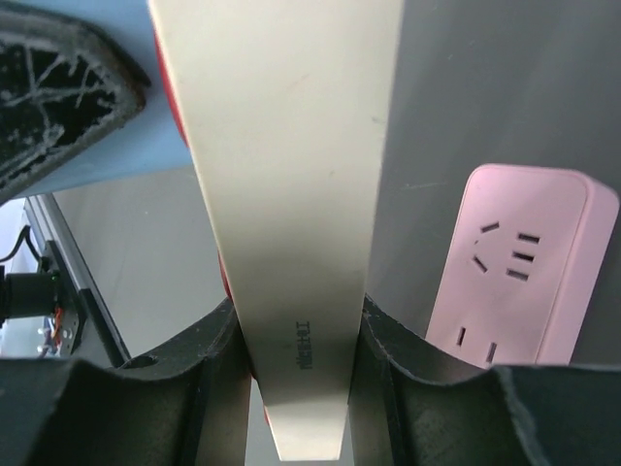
### Depth reading at point (124, 410) in cm?
Somewhere near 4.4cm.

### How much distance separates the camera from point (261, 430) in cm?
It's roughly 25.8cm from the lens.

### For this photo, is point (263, 435) or point (197, 435) closer to the camera?
Should be point (197, 435).

